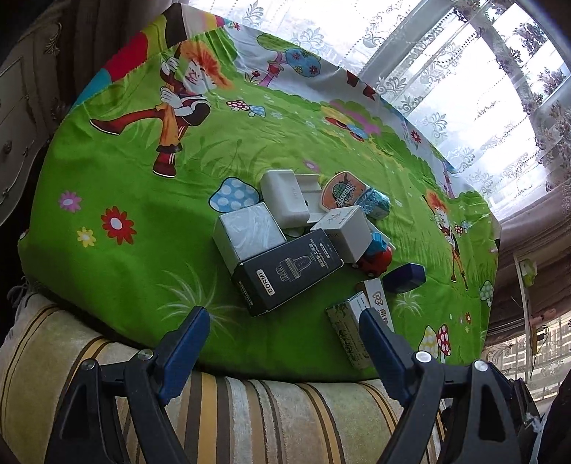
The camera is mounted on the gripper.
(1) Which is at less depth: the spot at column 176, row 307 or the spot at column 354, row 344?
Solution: the spot at column 176, row 307
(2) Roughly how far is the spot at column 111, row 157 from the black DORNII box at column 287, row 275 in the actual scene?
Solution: approximately 19.4 centimeters
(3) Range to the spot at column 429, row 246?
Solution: approximately 36.1 centimeters
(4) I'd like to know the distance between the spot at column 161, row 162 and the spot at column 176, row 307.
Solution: approximately 15.0 centimeters
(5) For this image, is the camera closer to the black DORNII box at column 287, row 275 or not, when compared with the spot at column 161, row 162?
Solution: yes
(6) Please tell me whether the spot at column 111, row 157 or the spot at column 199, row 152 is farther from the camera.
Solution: the spot at column 199, row 152
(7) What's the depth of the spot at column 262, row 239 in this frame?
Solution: approximately 17.3 centimeters
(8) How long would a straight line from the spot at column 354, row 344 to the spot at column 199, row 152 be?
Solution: approximately 25.9 centimeters
